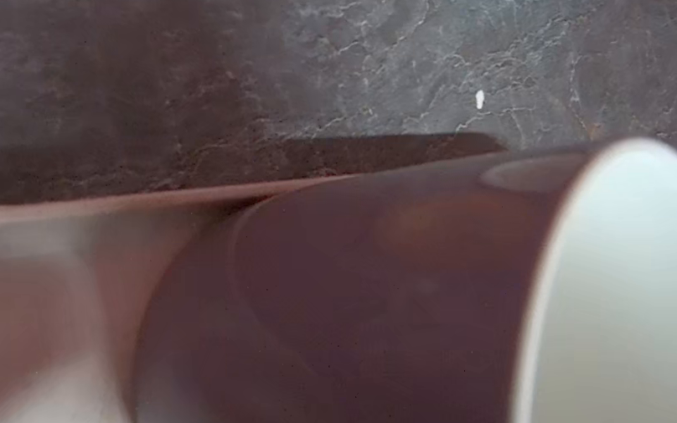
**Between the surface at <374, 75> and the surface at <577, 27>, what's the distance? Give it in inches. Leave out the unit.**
6.2

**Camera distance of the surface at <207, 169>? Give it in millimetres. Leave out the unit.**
147

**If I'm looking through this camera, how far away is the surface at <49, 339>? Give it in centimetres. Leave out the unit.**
10.9

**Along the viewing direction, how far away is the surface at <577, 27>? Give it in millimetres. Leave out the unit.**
317

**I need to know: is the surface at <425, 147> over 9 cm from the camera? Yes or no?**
yes

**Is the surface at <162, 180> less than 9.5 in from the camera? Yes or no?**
yes

